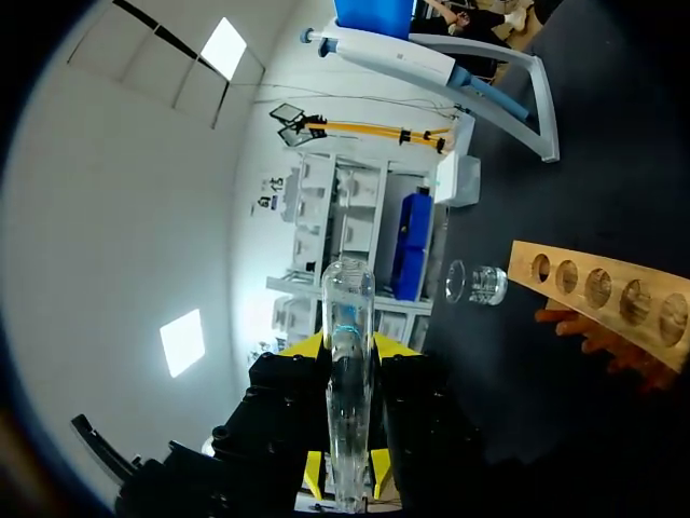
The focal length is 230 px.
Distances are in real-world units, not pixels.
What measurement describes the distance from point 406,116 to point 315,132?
1.00m

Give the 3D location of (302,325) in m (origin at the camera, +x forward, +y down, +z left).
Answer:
(2.009, 0.676, 0.437)

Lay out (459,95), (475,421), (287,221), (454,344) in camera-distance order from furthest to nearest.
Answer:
1. (287,221)
2. (454,344)
3. (475,421)
4. (459,95)

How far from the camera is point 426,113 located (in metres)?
2.02

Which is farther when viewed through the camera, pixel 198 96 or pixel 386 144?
pixel 386 144

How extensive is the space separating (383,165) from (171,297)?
2228 mm

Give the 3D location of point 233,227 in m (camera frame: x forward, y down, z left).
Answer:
(2.444, -0.300, 1.377)

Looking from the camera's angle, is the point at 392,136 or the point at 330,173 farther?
the point at 330,173

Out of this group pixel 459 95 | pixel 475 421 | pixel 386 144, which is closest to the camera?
pixel 459 95

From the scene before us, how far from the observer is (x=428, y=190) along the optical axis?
1771mm

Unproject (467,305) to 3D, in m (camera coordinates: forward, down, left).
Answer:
(0.403, 0.107, -0.235)

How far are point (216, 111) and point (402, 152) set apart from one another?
1982 millimetres

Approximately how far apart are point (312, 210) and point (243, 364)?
7.970ft

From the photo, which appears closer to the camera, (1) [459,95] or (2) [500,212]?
(1) [459,95]

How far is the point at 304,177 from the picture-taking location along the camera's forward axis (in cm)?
178.5

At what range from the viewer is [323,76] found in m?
2.10

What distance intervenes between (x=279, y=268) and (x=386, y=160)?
5.192 feet

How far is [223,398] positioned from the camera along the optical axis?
2.46m

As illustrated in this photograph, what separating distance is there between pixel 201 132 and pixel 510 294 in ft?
7.93

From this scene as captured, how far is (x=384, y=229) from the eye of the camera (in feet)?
7.57

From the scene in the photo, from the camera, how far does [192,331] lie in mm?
1876

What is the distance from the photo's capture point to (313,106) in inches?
84.24

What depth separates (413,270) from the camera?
1.71 metres
